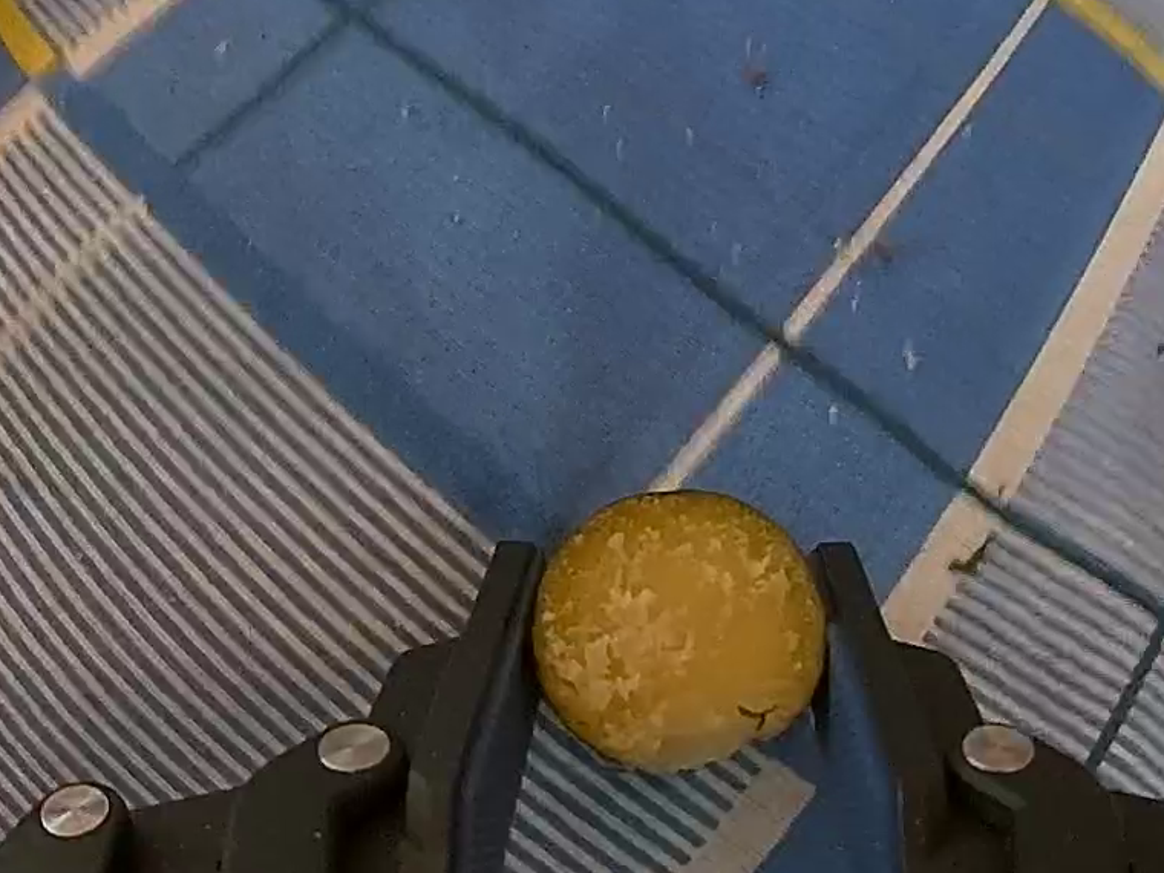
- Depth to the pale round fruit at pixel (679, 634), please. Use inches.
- Roughly 3.9 in.
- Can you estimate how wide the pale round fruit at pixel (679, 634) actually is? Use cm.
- I'd say 3.3 cm.
